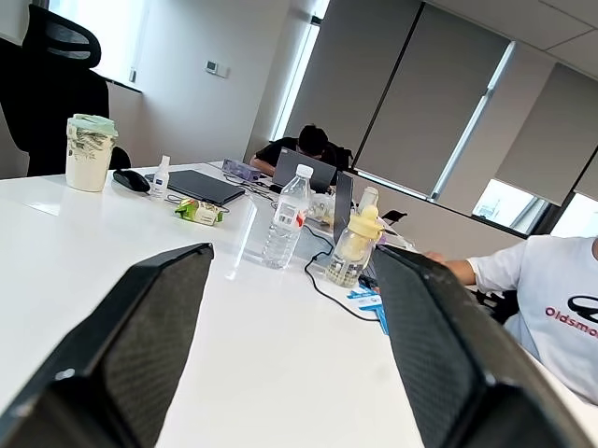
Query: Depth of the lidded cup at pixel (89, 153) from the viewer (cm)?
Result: approx. 61.3 centimetres
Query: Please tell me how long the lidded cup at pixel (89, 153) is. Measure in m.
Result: approx. 0.172 metres
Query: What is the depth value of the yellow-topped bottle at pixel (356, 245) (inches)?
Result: approx. 26.3 inches
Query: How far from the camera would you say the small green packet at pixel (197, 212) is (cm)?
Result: approx. 71.4 centimetres
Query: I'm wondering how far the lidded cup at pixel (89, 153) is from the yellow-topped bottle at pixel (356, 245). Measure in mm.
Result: approx. 625 millimetres
